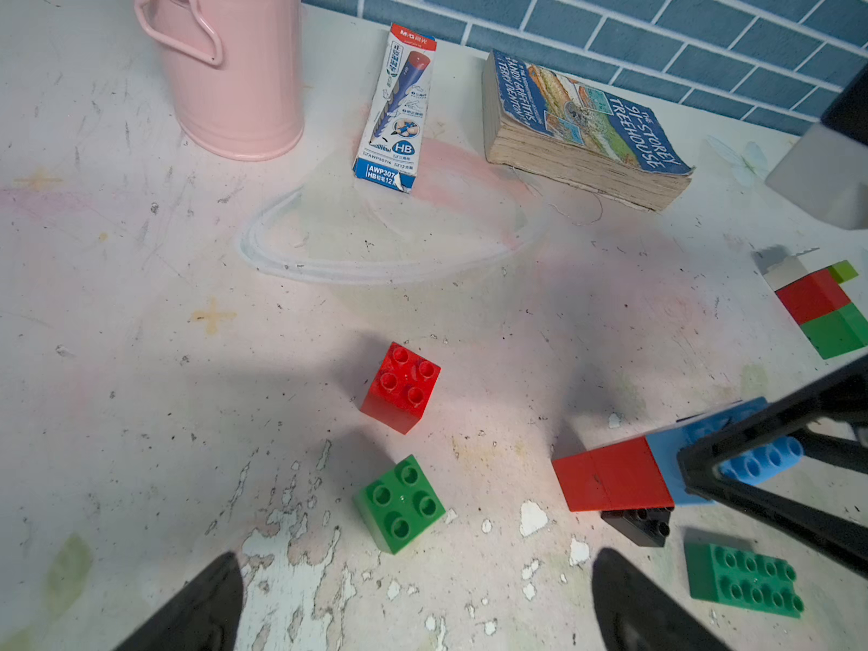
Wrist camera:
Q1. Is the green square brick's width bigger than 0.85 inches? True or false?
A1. True

